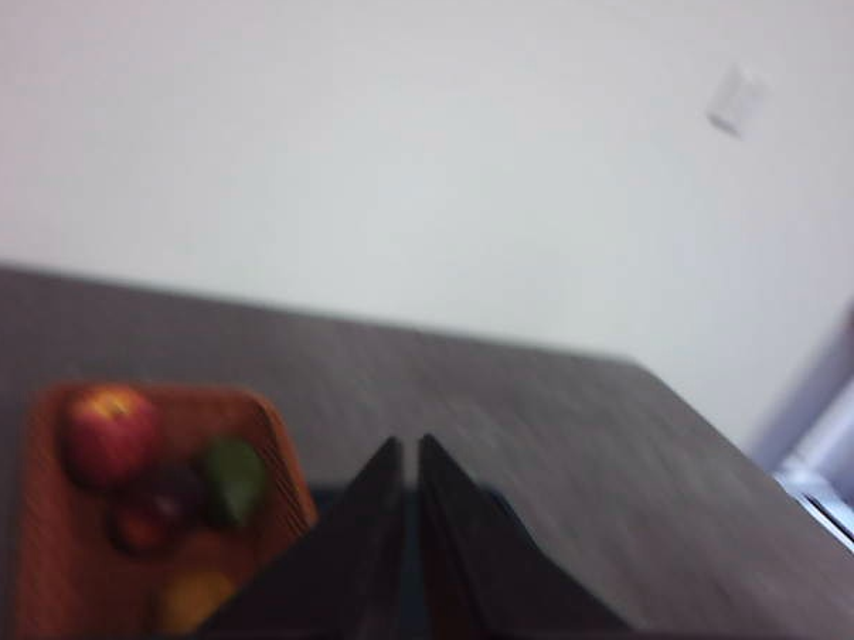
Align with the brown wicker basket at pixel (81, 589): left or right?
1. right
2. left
2
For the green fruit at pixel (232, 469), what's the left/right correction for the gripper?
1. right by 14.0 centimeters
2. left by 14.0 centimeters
2
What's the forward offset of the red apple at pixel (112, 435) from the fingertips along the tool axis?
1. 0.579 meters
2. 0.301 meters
2
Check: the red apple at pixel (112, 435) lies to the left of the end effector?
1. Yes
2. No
1
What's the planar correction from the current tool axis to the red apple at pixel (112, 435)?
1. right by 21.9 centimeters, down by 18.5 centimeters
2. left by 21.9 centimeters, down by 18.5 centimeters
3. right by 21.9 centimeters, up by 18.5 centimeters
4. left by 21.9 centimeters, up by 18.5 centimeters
2
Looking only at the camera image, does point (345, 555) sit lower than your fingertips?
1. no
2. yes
2
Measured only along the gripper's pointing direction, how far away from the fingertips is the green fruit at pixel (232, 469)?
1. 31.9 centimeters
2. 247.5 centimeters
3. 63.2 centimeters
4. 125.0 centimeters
1
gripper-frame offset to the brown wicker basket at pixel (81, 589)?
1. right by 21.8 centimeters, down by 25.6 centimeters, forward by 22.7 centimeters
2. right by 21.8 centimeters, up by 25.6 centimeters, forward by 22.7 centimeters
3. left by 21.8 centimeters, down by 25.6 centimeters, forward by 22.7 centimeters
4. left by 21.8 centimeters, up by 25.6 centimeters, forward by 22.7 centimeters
3
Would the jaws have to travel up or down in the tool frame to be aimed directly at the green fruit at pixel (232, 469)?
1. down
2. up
1
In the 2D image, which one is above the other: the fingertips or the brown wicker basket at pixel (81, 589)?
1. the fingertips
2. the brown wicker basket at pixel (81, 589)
1
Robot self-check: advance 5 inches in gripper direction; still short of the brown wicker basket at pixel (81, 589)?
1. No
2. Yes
2
